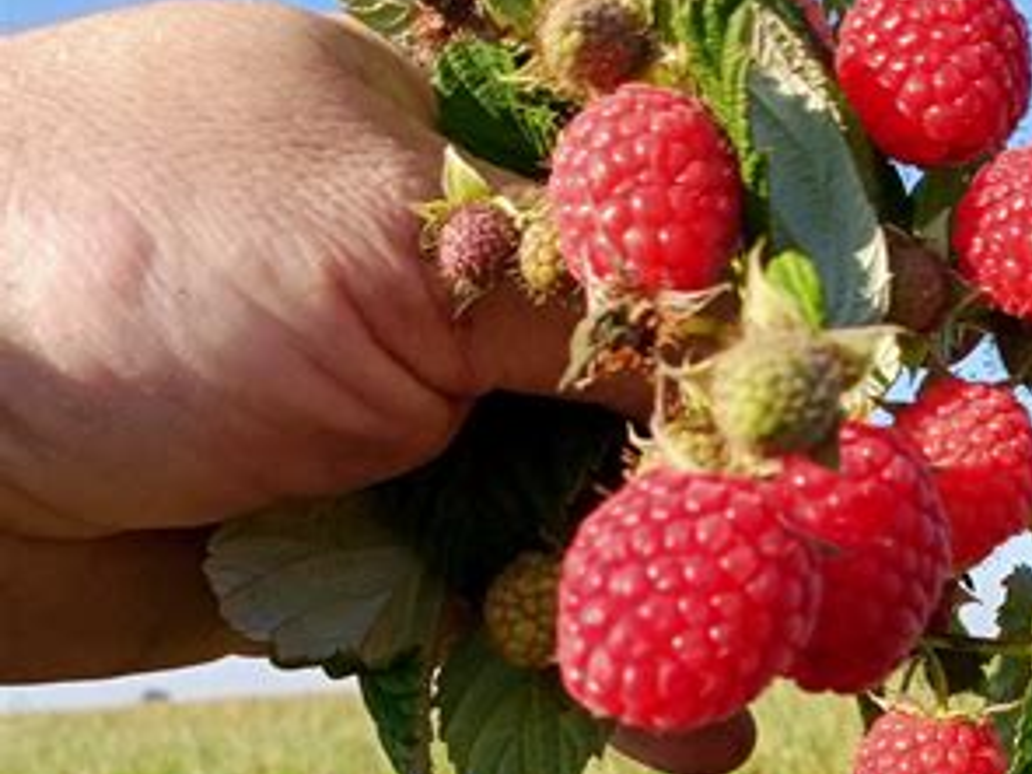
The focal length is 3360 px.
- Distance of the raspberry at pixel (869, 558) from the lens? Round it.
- 0.32 m, roughly.
